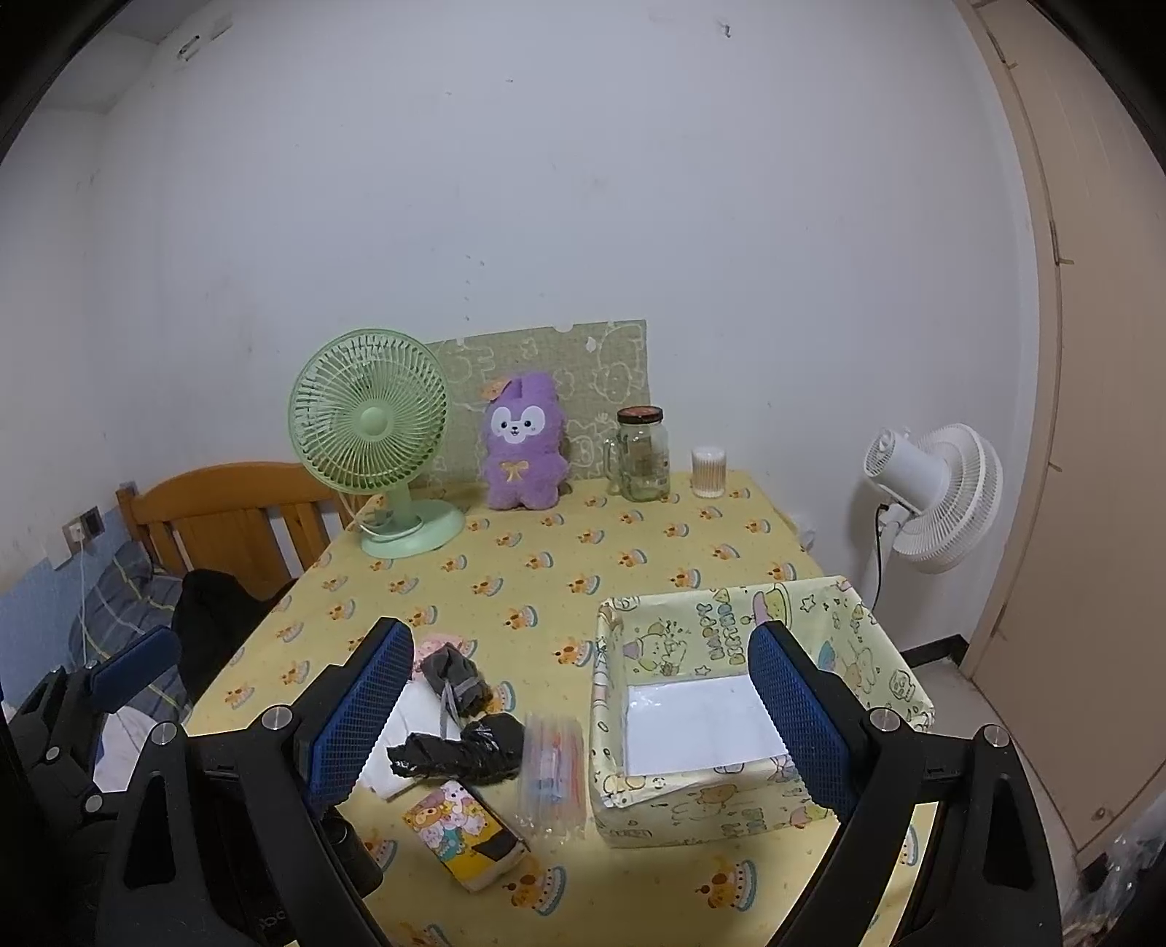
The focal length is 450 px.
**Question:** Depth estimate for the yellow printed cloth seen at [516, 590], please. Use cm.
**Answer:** 52.4 centimetres

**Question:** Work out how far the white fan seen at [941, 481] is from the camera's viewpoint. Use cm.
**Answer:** 60.8 centimetres

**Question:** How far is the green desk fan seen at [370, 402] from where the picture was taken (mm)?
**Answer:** 497 millimetres

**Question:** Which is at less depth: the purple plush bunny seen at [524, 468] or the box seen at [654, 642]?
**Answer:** The box

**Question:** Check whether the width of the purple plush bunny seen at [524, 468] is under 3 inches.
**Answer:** No

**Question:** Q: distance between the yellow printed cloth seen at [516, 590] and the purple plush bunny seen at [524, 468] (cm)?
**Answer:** 24.0 centimetres

